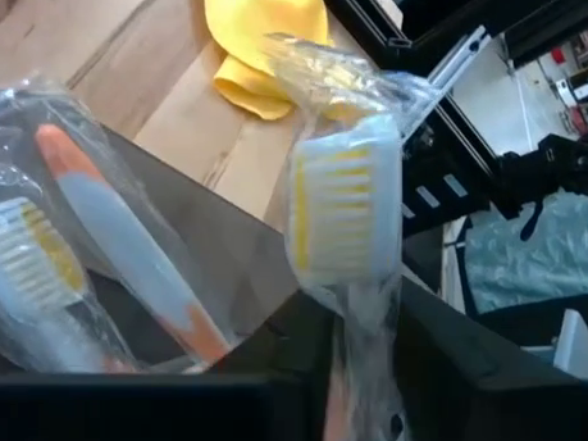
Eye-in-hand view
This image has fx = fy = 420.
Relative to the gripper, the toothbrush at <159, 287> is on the left.
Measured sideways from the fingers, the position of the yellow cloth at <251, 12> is 2.3 in left.
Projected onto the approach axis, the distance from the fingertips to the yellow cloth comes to 9.2 in.
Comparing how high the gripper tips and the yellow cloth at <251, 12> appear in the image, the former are lower.
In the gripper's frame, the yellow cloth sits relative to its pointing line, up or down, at 3.8 in up.
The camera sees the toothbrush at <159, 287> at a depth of 4.4 in.
